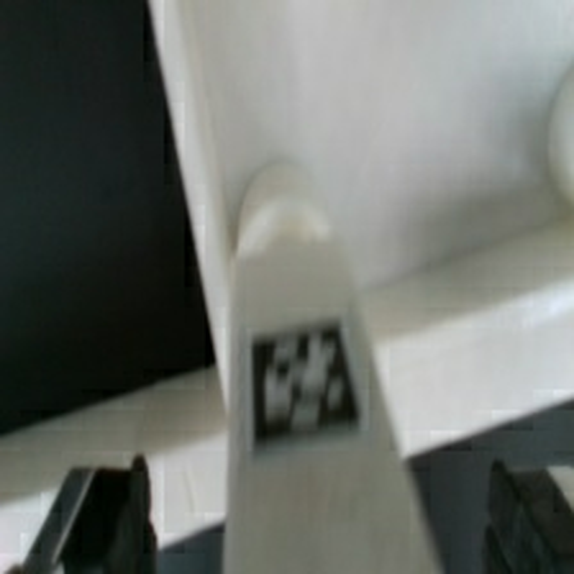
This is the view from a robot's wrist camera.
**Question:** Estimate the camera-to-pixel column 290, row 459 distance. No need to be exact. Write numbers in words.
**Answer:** seven centimetres

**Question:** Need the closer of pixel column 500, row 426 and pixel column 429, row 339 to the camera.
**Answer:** pixel column 429, row 339

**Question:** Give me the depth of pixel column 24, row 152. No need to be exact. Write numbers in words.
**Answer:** fourteen centimetres

